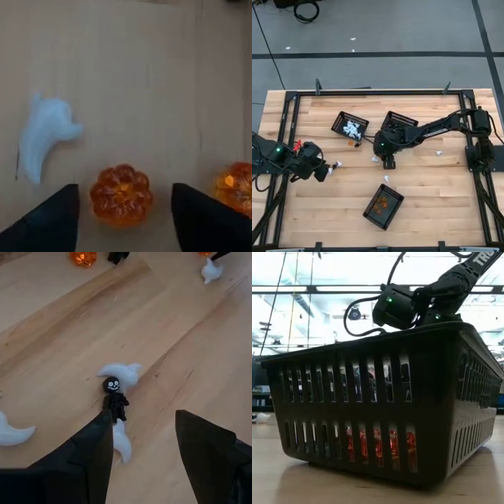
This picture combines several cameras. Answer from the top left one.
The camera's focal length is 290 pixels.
Q: Give your best guess for how wide the orange pumpkin @ [121, 195] is. In meters, please. A rough figure will do. Tell me briefly.
A: A grasp on the orange pumpkin @ [121, 195] requires a jaw opening of about 0.02 metres.
